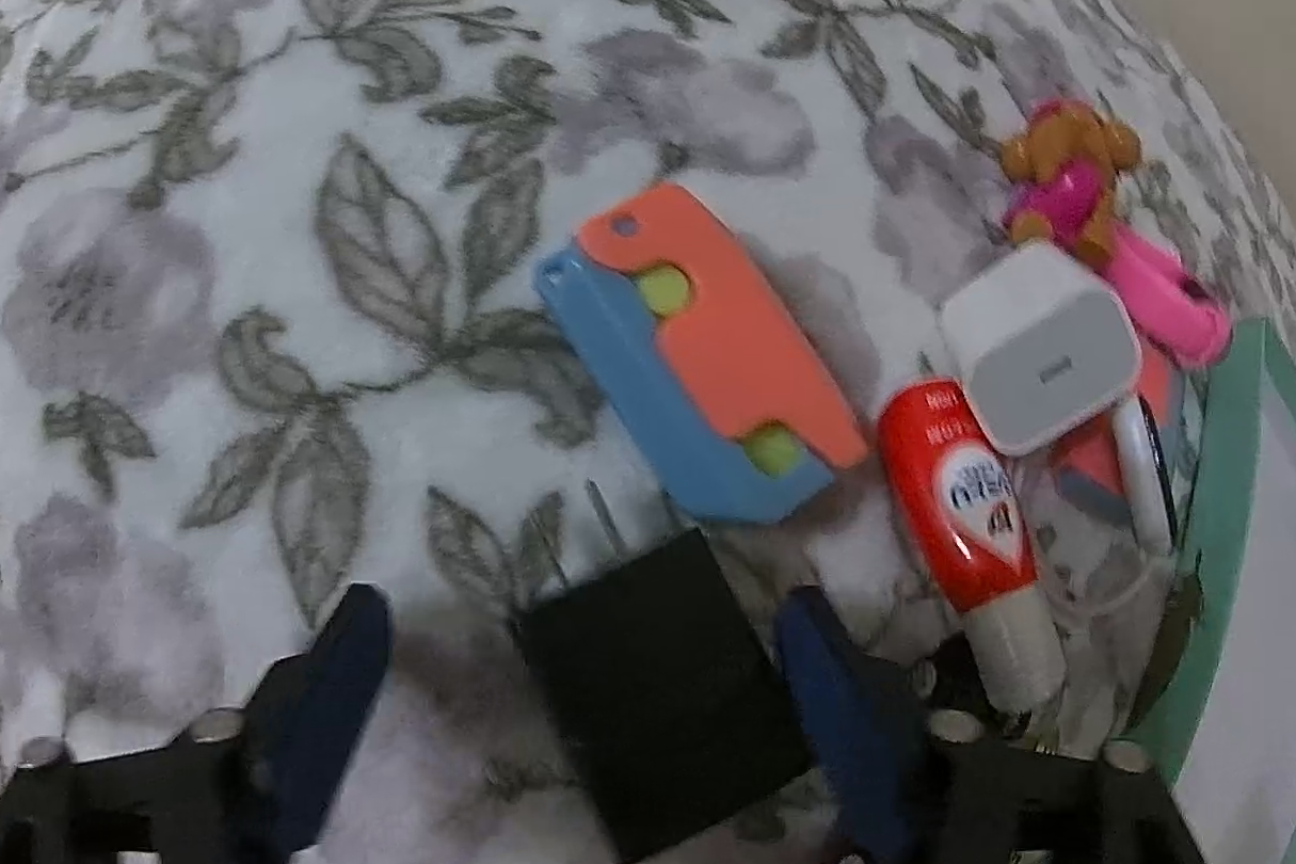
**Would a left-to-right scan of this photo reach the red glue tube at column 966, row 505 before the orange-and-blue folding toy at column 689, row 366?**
no

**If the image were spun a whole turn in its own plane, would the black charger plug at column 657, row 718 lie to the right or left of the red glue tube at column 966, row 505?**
left

